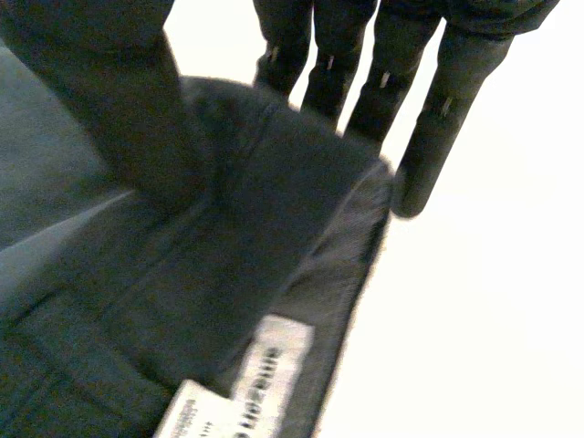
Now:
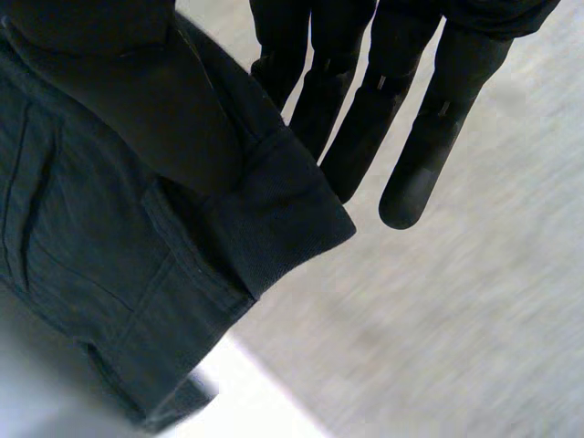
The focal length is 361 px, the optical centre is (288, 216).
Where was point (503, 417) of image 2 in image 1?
out of view
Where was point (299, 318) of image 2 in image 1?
out of view
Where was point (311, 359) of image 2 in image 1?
out of view
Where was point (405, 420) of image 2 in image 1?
out of view
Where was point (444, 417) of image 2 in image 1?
out of view
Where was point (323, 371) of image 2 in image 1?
out of view
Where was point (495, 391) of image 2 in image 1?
out of view
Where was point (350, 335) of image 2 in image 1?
out of view
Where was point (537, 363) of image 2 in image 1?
out of view
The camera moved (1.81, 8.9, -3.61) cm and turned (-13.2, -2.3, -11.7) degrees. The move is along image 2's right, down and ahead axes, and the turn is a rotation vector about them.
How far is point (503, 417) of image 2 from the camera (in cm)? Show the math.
In image 1: out of view, so can't triangulate
Depth ~ 50.1 cm
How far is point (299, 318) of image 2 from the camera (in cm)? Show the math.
In image 1: out of view, so can't triangulate
Depth ~ 55.3 cm
